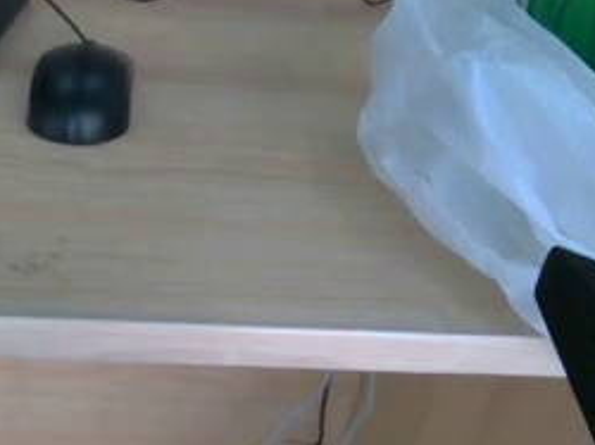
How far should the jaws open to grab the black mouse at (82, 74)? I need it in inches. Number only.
1.9
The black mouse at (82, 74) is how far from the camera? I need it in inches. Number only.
14.9
